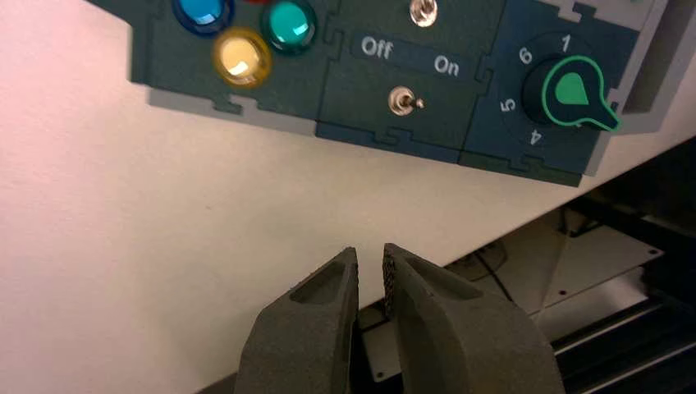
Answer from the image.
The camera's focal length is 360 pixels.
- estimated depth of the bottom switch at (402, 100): 9.3 in
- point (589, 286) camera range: 16.2 in
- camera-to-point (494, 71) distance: 9.3 in
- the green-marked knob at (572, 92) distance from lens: 8.9 in
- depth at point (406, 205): 13.8 in
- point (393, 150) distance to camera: 9.8 in
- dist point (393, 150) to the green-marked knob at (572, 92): 4.7 in
